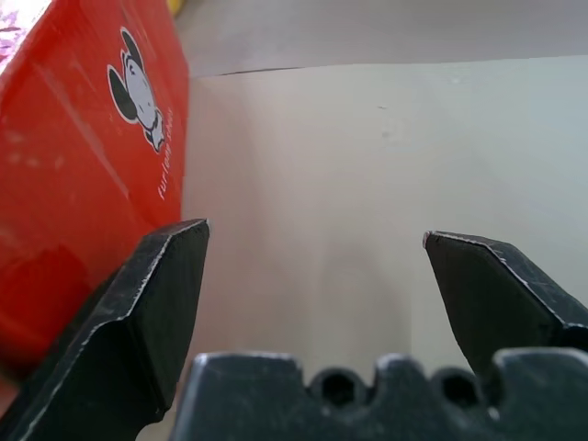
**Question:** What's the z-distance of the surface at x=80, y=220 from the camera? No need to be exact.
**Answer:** The surface at x=80, y=220 sits about 0.08m away.

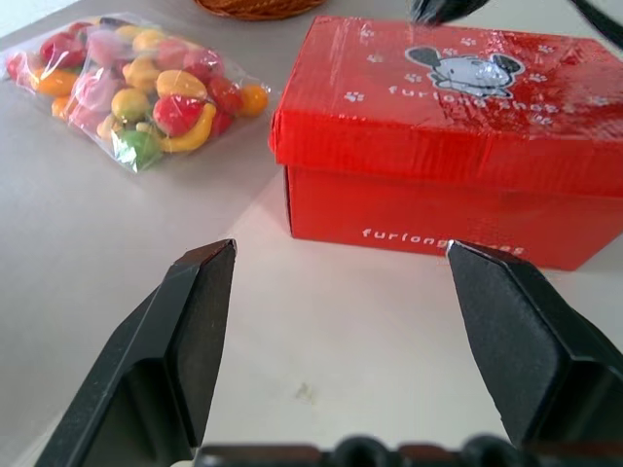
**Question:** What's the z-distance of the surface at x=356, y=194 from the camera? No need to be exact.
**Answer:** The surface at x=356, y=194 sits about 0.21m away.

